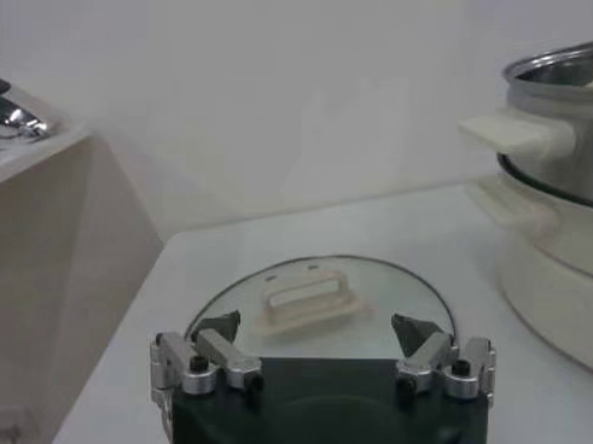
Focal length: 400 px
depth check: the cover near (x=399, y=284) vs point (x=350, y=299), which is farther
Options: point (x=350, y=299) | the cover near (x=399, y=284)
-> the cover near (x=399, y=284)
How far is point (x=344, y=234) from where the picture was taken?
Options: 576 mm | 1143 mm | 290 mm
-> 576 mm
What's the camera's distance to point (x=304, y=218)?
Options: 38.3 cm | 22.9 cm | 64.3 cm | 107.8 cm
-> 64.3 cm
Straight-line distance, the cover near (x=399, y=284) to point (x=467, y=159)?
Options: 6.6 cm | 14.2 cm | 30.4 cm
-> 30.4 cm
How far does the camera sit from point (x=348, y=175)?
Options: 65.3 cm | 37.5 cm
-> 65.3 cm
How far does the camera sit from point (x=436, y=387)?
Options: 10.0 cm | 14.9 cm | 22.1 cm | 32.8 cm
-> 14.9 cm
